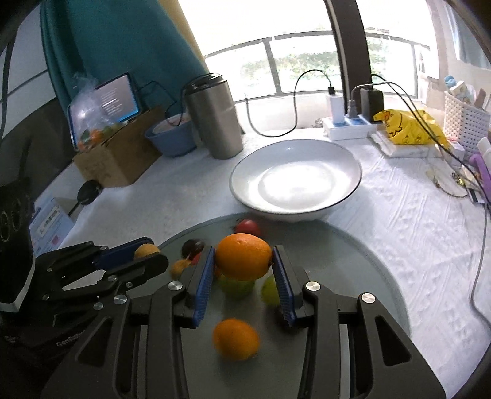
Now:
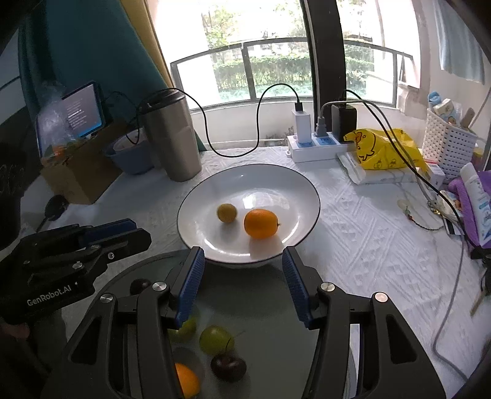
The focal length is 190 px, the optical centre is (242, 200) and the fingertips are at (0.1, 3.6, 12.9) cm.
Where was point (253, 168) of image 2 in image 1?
[295, 142]
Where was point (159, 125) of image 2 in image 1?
[204, 104]
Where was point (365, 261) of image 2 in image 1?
[404, 218]
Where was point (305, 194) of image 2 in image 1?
[345, 162]
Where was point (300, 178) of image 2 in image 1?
[340, 149]
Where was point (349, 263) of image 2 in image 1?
[391, 219]
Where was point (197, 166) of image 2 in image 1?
[239, 145]
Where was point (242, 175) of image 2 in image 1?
[286, 148]
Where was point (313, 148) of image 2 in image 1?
[347, 127]
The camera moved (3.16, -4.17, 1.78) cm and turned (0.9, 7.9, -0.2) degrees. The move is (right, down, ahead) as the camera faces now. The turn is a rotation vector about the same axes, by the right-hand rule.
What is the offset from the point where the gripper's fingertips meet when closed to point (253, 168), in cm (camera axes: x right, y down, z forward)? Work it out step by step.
Same point in image 1: (295, 142)
Lens distortion: too large to triangulate
Estimated depth ~ 29.5 cm
Right of the camera ~ 1.8 cm
Down from the camera ~ -5.1 cm
Offset = (right, down, depth) - fingertips = (1.8, -5.1, 29.5) - (0.1, 3.6, 12.9) = (1.7, -8.7, 16.6) cm
Between the fingers? no
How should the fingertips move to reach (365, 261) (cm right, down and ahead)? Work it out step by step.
Same point in image 1: (404, 218)
Lens distortion: too large to triangulate
Estimated depth ~ 16.5 cm
Right of the camera ~ 13.3 cm
Down from the camera ~ 6.6 cm
Offset = (right, down, depth) - fingertips = (13.3, 6.6, 16.5) - (0.1, 3.6, 12.9) = (13.2, 3.0, 3.6) cm
Between the fingers? no
